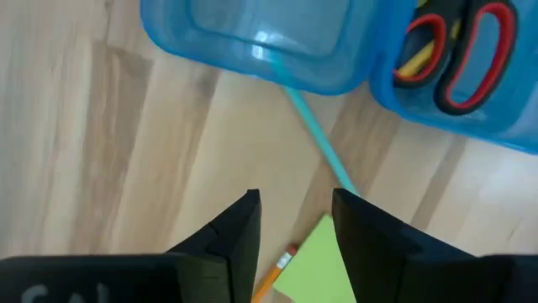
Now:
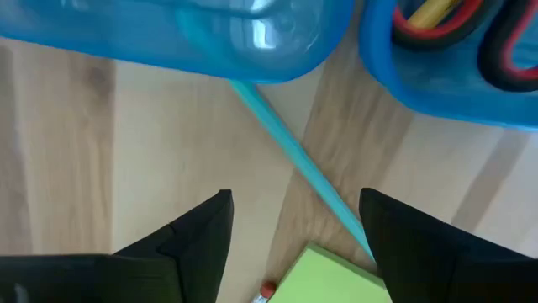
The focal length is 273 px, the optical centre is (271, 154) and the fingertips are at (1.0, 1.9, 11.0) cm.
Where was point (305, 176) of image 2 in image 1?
[329, 161]
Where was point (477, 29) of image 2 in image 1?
[433, 79]
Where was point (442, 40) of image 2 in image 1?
[414, 82]
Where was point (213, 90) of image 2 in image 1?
[277, 100]
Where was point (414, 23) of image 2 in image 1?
[400, 72]
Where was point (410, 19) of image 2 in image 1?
[398, 70]
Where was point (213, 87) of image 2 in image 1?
[277, 98]
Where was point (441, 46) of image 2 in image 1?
[415, 87]
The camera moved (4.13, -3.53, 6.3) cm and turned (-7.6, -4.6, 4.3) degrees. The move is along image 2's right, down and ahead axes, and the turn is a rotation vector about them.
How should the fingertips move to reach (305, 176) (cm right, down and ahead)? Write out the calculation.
In image 1: (329, 161)
Lens distortion: small
Without the rotation = (329, 161) rotated by (7.6, 4.6, -4.3) degrees = (352, 119)
Disparity in y = 119 - 176 = -57 px
Pixels from centre = 119 - 154 = -35 px
Depth = (focal length · move down - pixels from centre · move ahead) / disparity = (273 · (-3.53) - (-35) · 6.3) / (-57) = (-963.69 - (-220.5)) / (-57) = -743.19 / (-57) = 13.0 cm
Right of the camera = (x - centre x) · depth / focal length = (305 - 271) · 13.0 / 273 = 1.6 cm
Down from the camera = (y - centre y) · depth / focal length = (176 - 154) · 13.0 / 273 = 1.0 cm
Offset = (right, down, depth) - fingertips = (1.6, 1.0, 13.0) - (1.0, 1.9, 11.0) = (0.6, -0.9, 2.0) cm
Between the fingers? no
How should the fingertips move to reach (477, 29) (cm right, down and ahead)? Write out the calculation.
In image 1: (433, 79)
Lens distortion: small, but the shift is too small to rely on once the turn is undone
Depth ≈ 9.5 cm
Right of the camera = (x - centre x) · depth / focal length = (477 - 271) · 9.5 / 273 = 7.2 cm
Down from the camera = (y - centre y) · depth / focal length = (29 - 154) · 9.5 / 273 = -4.3 cm
Offset = (right, down, depth) - fingertips = (7.2, -4.3, 9.5) - (1.0, 1.9, 11.0) = (6.2, -6.2, -1.5) cm
Between the fingers? no
